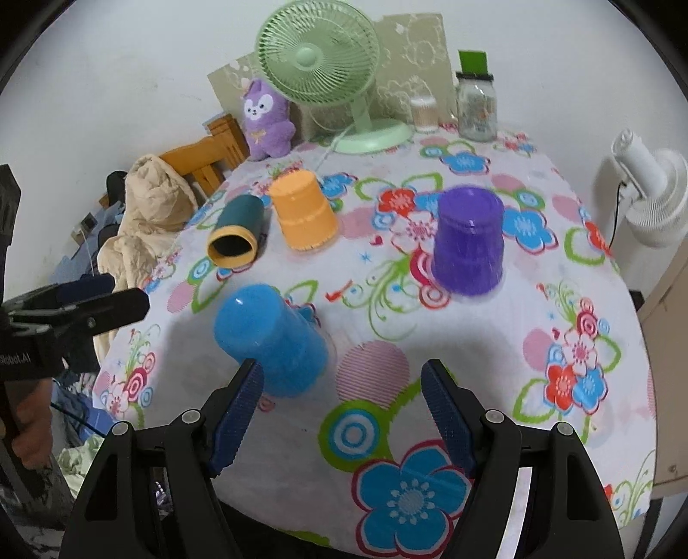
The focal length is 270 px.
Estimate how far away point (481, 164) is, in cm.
34.3
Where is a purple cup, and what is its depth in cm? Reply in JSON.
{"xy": [469, 241], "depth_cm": 17.1}
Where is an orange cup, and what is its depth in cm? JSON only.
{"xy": [306, 218], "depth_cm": 27.0}
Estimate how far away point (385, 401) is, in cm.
18.3
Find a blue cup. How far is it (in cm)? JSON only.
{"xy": [256, 327], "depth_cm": 15.3}
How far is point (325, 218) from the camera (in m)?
0.282
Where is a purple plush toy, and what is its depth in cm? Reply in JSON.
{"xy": [268, 127], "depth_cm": 50.3}
